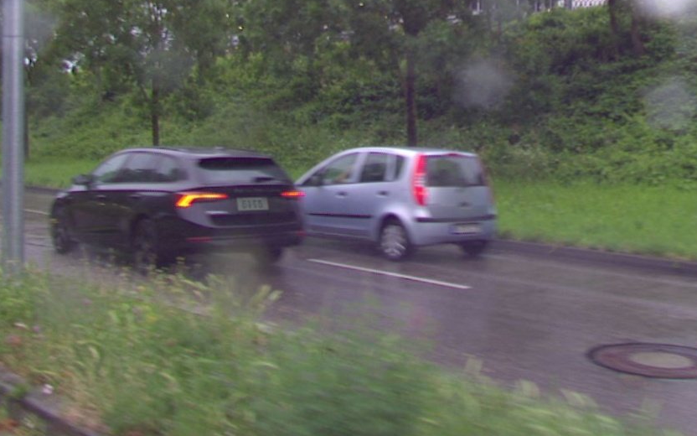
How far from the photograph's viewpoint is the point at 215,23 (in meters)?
33.3

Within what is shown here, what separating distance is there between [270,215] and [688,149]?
40.3 feet

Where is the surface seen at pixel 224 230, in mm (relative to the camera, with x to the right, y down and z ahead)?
(-1198, 100, 8626)

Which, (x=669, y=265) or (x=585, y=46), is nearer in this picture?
(x=669, y=265)

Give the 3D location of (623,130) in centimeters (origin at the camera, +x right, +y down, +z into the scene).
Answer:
(756, -229, 2216)

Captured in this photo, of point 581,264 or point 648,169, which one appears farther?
point 648,169

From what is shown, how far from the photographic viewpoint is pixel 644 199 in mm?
15385

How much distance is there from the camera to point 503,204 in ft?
34.0

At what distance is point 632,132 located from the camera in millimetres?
21477

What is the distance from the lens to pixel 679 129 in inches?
806

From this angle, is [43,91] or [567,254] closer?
[567,254]

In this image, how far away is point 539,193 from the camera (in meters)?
10.8

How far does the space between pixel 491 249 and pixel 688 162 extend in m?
9.44

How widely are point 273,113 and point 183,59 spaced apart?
285 inches

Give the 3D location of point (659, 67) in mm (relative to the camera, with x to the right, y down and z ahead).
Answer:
(9382, -4342, 23969)

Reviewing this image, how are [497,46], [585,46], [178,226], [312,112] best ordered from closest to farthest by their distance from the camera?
[178,226]
[497,46]
[585,46]
[312,112]

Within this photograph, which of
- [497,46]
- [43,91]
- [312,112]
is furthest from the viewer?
[43,91]

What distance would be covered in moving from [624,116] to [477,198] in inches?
551

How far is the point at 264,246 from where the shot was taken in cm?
866

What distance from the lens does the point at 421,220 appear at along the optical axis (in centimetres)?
1069

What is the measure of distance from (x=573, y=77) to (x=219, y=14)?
1312 centimetres

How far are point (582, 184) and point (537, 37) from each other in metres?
13.9

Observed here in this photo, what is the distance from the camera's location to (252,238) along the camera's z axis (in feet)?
27.9
